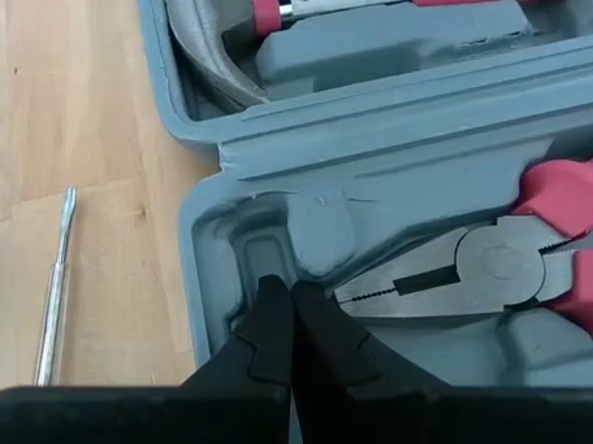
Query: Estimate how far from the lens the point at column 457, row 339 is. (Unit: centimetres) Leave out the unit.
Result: 11.0
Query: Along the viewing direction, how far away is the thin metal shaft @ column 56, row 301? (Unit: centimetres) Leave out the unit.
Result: 11.3
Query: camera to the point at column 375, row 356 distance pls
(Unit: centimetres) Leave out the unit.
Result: 6.7
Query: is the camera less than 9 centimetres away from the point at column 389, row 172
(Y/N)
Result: N
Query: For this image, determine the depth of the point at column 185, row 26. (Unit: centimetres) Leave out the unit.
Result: 12.8
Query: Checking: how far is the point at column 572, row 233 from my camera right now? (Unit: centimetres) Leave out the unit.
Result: 10.7
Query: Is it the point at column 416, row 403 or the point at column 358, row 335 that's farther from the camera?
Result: point at column 358, row 335
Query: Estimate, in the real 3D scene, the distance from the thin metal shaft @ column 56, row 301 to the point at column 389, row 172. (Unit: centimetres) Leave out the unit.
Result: 9.9
